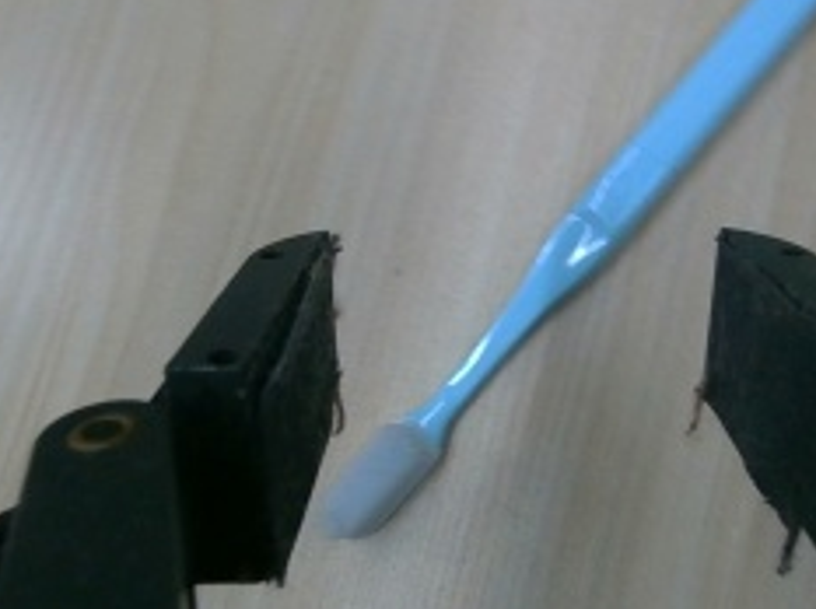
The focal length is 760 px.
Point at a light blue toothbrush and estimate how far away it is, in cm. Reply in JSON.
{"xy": [635, 187], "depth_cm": 16.2}
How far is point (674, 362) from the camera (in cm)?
15.3
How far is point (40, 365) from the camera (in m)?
0.193
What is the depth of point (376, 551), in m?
0.160
